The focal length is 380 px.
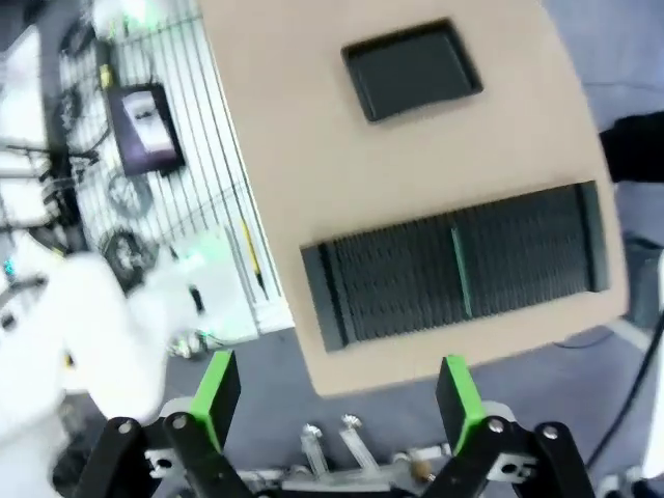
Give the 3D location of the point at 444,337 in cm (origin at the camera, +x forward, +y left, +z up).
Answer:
(58.4, -18.5, -12.9)

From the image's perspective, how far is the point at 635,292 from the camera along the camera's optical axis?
3.072 feet

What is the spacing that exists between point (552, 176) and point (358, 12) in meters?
0.42

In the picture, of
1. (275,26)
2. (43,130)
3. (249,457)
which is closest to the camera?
(275,26)

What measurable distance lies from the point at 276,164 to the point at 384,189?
0.595ft

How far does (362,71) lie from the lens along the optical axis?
21.51 inches

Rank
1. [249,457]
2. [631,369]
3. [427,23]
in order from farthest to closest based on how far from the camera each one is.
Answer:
[249,457], [631,369], [427,23]

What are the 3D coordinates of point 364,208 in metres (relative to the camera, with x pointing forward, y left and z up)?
(0.582, -0.052, 0.081)

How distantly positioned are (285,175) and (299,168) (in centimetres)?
2.5

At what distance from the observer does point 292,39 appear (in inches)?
22.00

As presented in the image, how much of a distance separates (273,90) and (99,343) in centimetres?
47.6

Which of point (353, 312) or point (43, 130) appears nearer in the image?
point (353, 312)

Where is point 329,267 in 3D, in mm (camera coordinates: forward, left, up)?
(572, 4, -12)

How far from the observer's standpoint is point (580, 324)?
54.3 cm

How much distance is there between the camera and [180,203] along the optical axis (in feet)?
2.56

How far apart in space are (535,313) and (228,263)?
60.2 centimetres

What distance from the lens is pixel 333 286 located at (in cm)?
57.2

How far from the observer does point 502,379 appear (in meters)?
1.46

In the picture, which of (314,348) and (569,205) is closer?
(569,205)

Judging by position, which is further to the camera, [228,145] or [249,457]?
[249,457]

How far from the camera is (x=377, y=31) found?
534 mm

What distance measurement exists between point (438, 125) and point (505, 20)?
24.1 centimetres

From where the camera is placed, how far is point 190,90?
739 millimetres
